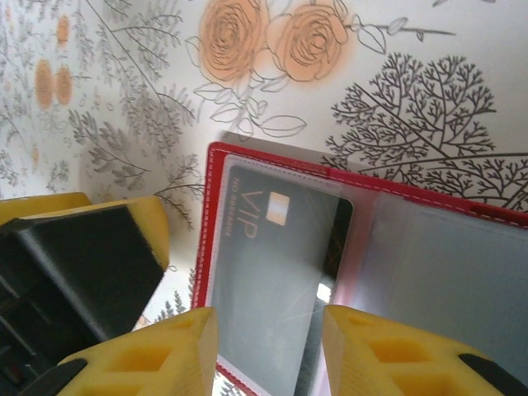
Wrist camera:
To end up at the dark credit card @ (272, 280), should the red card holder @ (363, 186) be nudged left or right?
Left.

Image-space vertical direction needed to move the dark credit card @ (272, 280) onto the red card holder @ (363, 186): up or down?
Up.

